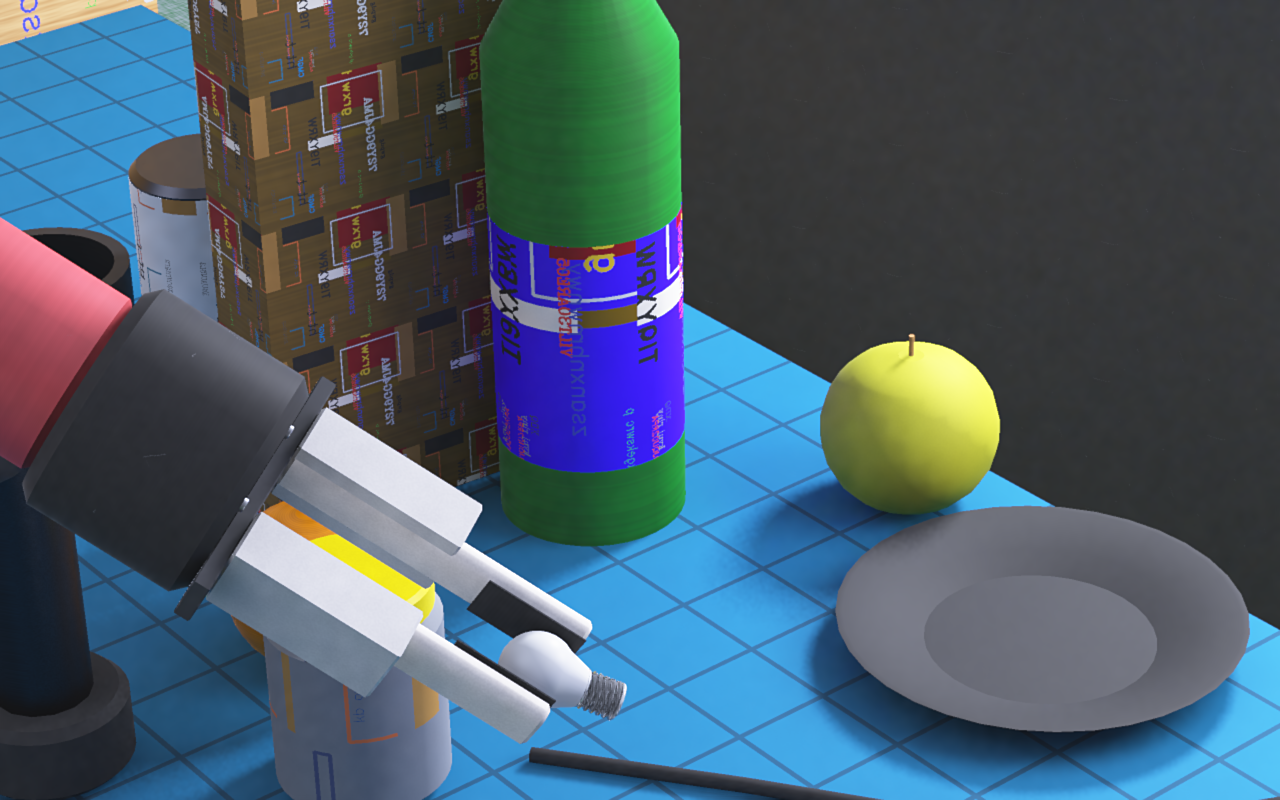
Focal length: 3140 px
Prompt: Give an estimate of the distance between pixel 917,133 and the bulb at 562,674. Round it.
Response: 3 feet

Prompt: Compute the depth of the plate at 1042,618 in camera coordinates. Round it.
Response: 5 feet

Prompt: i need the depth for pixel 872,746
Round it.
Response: 4 feet

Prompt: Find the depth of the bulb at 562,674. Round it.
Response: 3 feet

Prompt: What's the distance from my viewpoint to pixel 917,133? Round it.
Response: 6 feet

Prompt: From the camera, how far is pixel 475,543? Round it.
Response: 5 feet

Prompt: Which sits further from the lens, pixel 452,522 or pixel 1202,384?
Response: pixel 1202,384

